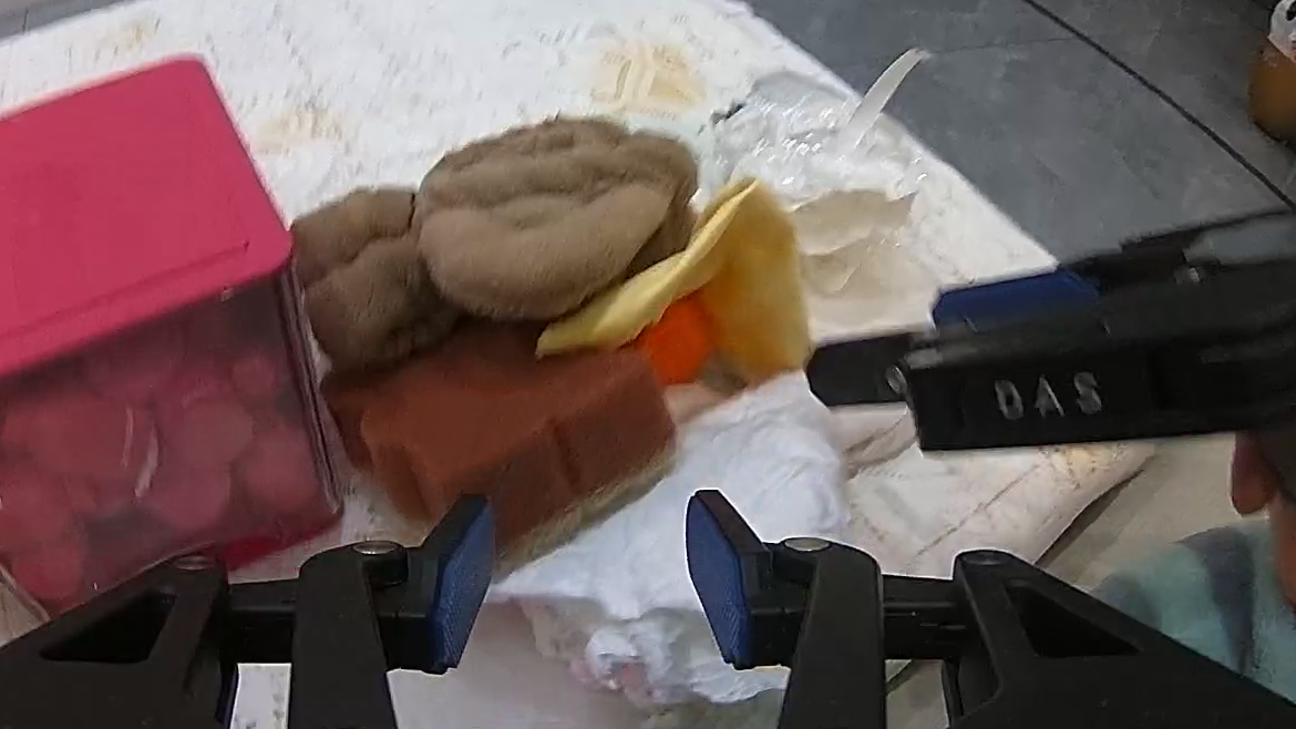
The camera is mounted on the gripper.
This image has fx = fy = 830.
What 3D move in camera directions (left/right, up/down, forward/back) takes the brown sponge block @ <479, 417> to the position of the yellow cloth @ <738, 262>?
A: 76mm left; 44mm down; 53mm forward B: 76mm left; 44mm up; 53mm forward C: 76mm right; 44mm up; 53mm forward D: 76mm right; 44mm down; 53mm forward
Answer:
C
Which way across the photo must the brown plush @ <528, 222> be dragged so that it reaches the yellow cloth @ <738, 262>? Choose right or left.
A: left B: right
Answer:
B
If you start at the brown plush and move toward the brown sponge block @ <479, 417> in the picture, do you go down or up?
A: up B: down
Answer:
B
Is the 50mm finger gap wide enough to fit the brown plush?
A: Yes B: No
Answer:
B
